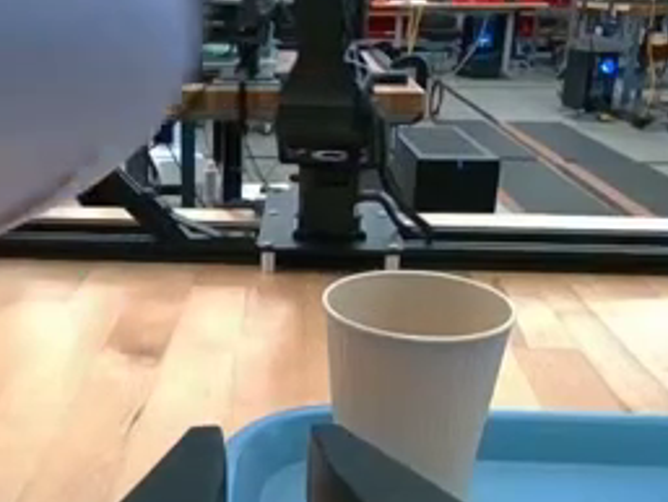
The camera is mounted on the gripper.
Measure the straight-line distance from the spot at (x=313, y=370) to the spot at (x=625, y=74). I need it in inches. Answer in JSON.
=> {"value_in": 194.1}
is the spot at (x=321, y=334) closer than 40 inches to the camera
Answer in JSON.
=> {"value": true}
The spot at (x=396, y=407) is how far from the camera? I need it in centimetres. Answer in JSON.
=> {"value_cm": 34.4}
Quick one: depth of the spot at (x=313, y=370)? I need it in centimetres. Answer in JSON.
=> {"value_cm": 55.2}
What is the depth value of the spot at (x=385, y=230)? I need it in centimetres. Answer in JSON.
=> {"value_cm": 79.5}
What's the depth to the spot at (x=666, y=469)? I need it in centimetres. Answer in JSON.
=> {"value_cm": 45.5}
